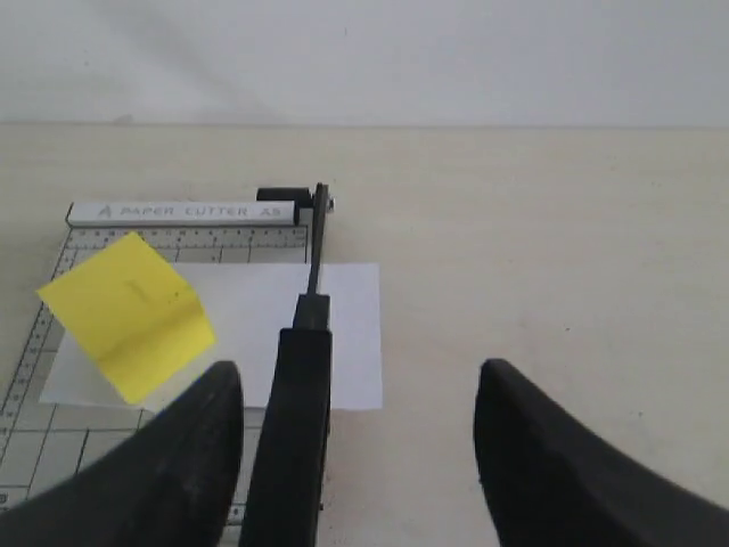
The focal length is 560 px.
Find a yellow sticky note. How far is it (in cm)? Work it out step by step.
Position in the image: (132, 315)
Edge pixels: (89, 258), (178, 371)
Span in the image = √((178 - 89)² + (371 - 258)²) = 144 px
Actual span ≈ 8.4 cm
Distance from the camera = focal length · actual span / span in the image = 560 · 8.4 / 144 = 32.7 cm
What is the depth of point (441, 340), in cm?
40.7
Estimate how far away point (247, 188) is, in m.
0.504
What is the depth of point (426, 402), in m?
0.377
